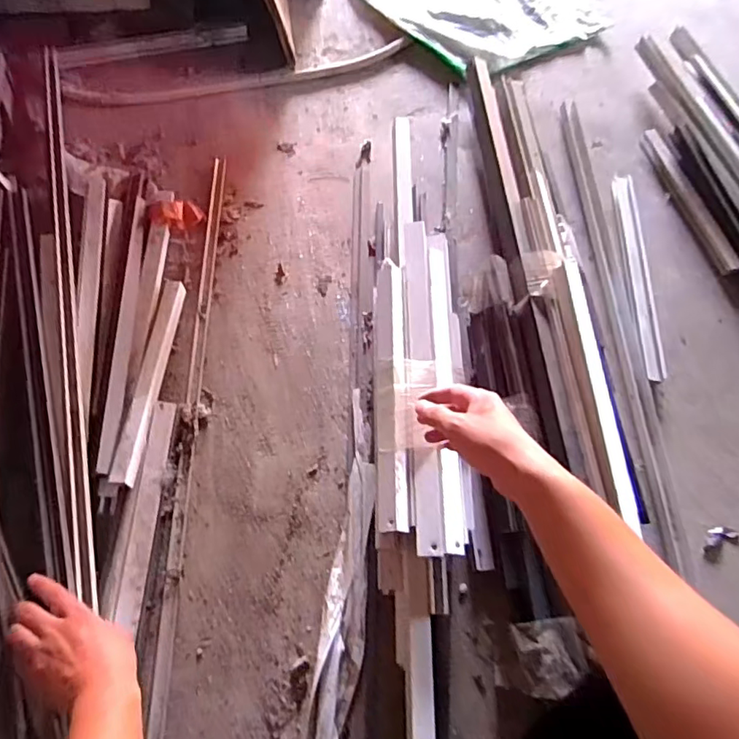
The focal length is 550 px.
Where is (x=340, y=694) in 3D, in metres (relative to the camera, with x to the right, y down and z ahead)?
(-0.039, 0.407, 0.680)

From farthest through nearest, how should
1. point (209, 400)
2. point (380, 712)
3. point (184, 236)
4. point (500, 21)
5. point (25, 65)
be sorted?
point (500, 21)
point (25, 65)
point (184, 236)
point (209, 400)
point (380, 712)

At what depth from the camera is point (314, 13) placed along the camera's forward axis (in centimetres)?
124.2

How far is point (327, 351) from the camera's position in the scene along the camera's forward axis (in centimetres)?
87.7

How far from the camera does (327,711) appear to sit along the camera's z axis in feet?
2.190

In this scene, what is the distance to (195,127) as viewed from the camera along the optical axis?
1.044 metres

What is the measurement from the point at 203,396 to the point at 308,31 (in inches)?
35.47

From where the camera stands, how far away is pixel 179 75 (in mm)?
1093

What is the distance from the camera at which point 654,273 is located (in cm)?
98.5

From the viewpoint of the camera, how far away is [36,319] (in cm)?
75.5

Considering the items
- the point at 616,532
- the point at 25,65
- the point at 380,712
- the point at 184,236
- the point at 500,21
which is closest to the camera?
the point at 616,532

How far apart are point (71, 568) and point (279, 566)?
26.1 centimetres

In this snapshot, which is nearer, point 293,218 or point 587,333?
point 587,333

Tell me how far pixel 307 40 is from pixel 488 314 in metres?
0.814

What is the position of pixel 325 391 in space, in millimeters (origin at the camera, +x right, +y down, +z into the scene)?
(-71, 34, 849)

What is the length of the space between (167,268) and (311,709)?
0.694 m

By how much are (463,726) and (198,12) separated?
53.72 inches

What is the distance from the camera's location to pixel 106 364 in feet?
2.519

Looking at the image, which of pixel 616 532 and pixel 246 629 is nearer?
pixel 616 532

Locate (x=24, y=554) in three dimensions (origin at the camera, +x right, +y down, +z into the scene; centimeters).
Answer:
(-41.8, 22.3, 62.7)

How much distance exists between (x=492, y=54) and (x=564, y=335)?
0.791 m

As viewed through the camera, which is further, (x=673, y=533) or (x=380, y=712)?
(x=673, y=533)

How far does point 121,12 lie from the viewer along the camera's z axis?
1034 millimetres
